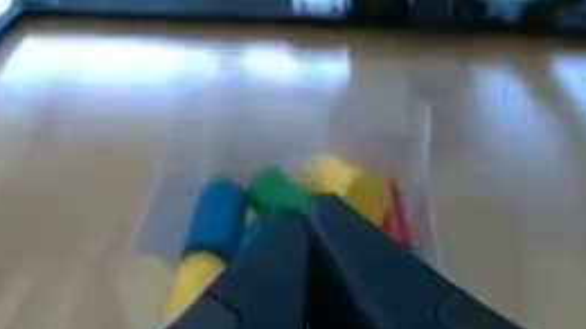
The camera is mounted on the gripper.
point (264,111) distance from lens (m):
0.57
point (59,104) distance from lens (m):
0.57
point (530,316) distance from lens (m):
0.40
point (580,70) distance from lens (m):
0.63
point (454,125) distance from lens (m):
0.55
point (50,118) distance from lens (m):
0.55
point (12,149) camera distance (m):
0.52
